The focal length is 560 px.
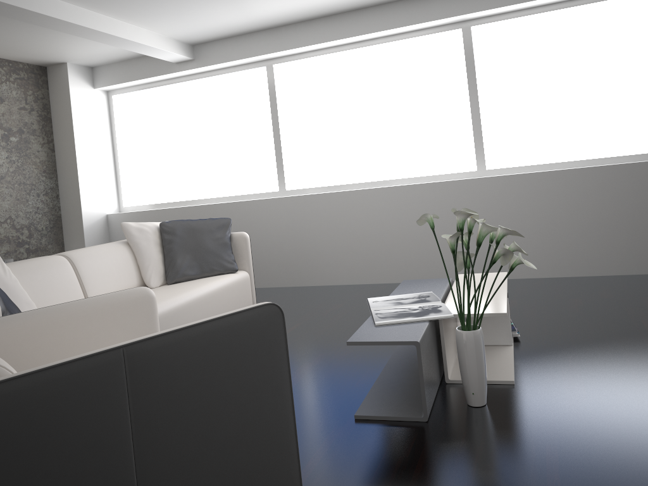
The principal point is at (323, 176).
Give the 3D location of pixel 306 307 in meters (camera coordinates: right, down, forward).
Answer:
(-0.14, 1.04, 4.41)

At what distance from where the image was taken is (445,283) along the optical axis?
3220mm

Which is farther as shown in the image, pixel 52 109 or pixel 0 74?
pixel 52 109

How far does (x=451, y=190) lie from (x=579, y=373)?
245cm

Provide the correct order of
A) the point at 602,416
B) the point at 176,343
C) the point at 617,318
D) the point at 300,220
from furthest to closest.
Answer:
the point at 300,220
the point at 617,318
the point at 602,416
the point at 176,343

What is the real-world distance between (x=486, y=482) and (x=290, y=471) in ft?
2.10

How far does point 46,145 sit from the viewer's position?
583 centimetres

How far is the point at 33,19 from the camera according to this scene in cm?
403

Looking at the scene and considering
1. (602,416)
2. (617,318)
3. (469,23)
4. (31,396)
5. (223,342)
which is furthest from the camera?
(469,23)

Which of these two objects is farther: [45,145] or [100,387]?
[45,145]

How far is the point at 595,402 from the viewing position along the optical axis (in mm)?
2182

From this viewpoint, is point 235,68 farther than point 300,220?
Yes

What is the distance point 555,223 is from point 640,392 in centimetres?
244

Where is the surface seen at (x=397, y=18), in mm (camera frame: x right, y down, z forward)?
(649, -1404, 4948)

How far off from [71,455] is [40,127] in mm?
5358

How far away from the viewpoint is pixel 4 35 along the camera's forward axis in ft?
15.6

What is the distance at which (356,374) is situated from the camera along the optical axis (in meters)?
2.78

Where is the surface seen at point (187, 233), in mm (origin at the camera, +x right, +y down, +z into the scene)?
(-1003, 419, 4096)

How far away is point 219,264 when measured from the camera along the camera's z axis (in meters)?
4.03

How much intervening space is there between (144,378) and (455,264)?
1.42 m

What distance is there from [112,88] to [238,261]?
314 centimetres

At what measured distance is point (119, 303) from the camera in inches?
76.0

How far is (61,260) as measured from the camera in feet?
10.9
